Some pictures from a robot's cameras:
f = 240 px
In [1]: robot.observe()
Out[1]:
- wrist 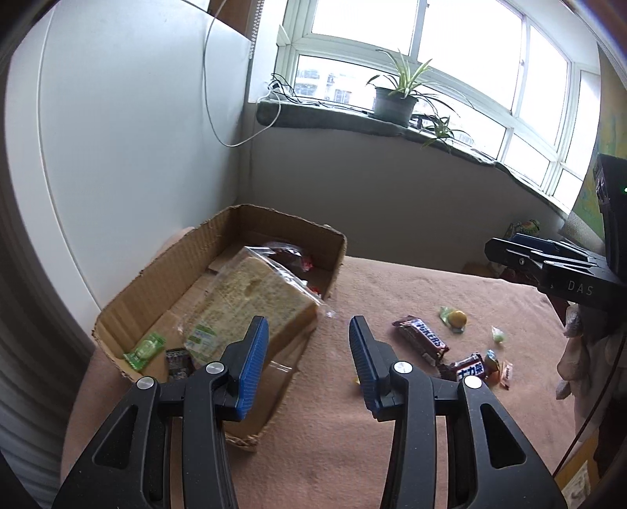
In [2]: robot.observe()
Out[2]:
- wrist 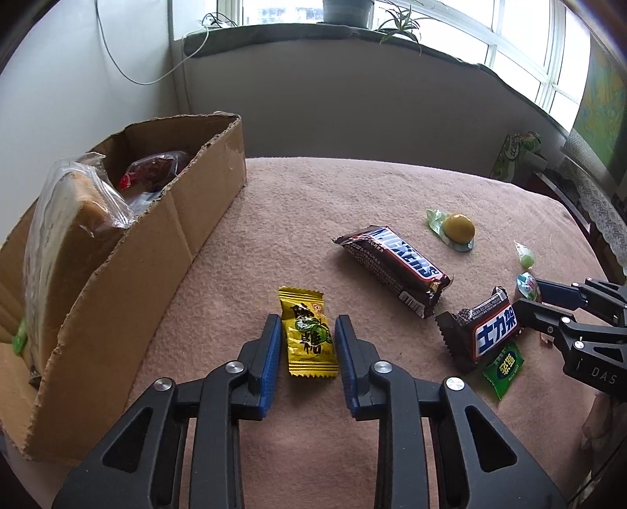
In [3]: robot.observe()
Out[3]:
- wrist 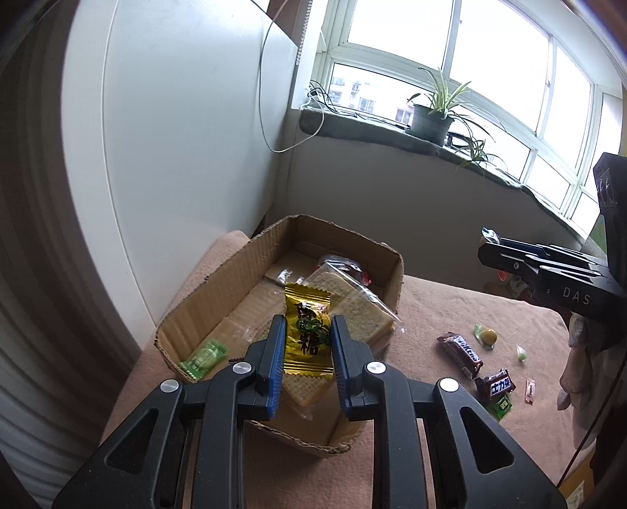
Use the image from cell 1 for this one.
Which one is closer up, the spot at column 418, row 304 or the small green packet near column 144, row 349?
Pretty sure it's the small green packet near column 144, row 349.
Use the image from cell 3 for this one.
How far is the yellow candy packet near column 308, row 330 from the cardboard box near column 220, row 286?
About 148 millimetres.
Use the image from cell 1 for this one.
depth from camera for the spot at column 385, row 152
It's roughly 653 millimetres from the lens.
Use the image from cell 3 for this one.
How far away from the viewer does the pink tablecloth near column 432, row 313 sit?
About 314 millimetres from the camera.
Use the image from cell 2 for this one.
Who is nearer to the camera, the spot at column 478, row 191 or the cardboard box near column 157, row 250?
Looks like the cardboard box near column 157, row 250.
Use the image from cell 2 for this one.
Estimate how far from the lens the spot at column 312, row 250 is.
It's roughly 159 millimetres from the lens.
